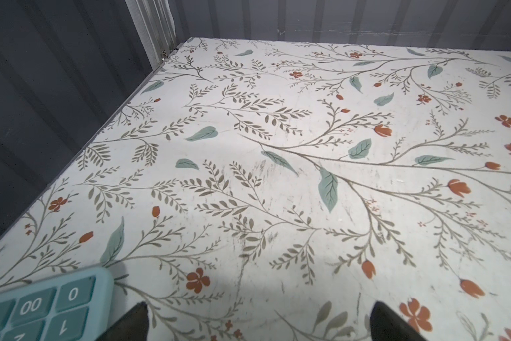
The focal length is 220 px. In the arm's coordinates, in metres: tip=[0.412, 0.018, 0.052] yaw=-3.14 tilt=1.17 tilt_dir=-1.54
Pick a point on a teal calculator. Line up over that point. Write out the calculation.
Teal calculator: at (26, 327)
Where the gripper would land: (260, 335)
Error right in the image ~ -0.120 m
Error up in the image ~ 0.003 m
Image right, in the arm's axes = (cos(yaw), sin(yaw)) = (cos(-3.14), sin(-3.14)) = (-1.000, -0.002)
Image up, in the arm's axes = (-sin(yaw), cos(yaw)) = (0.002, -1.000)
Move = error right * image right + error up * image up = -0.120 * (-1.000, -0.002) + 0.003 * (0.002, -1.000) = (0.120, -0.003) m
Goal = tip + move = (0.412, 0.018) + (0.120, -0.003) = (0.532, 0.015) m
Distance to move = sqrt(0.120**2 + (-0.003)**2) = 0.120 m
Lined up to begin with (within 0.02 m)? 0.120 >= 0.02, so no
